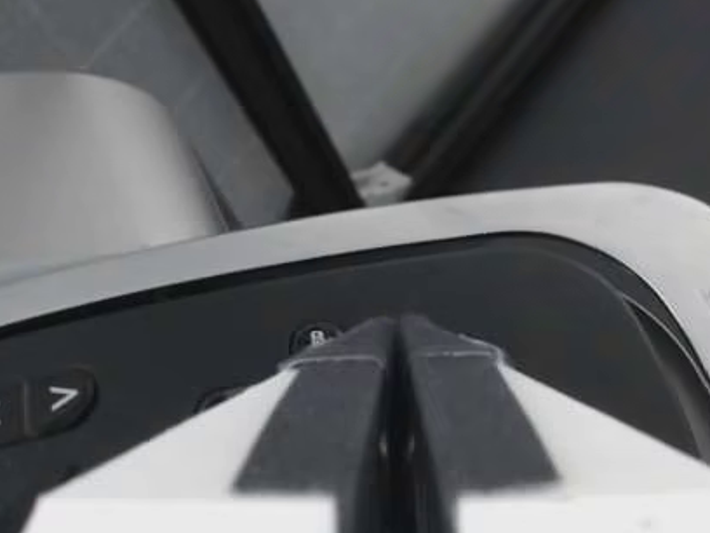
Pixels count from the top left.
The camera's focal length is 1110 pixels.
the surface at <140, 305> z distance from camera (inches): 7
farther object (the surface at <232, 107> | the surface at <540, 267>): surface at <232, 107>
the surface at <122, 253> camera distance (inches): 7
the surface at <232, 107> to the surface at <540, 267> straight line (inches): 11
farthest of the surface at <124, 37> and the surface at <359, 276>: surface at <124, 37>
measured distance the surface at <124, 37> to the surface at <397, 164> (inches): 7
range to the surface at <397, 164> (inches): 20
